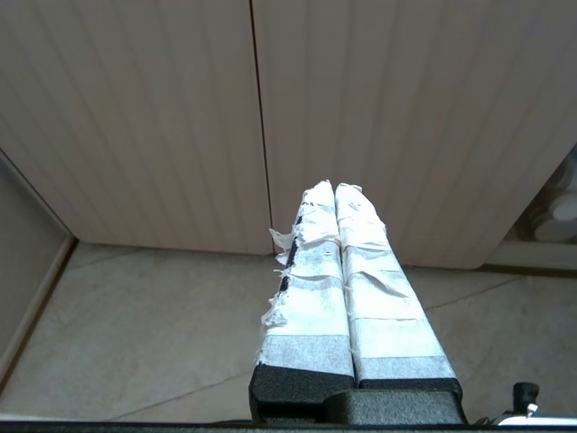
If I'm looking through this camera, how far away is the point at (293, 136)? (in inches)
21.2
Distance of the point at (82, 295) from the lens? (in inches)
32.5
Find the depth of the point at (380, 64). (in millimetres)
439
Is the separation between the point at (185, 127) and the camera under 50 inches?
Yep
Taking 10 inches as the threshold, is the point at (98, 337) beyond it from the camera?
Yep
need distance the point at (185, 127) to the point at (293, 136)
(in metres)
0.149
